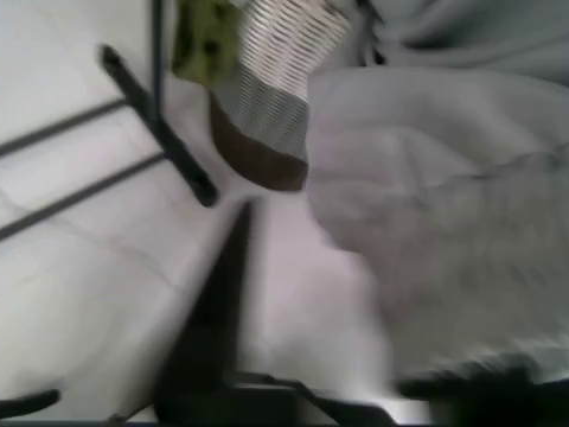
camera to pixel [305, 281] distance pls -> 79 cm from the camera.
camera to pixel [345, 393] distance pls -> 74 cm from the camera.
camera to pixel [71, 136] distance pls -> 74 cm from the camera.
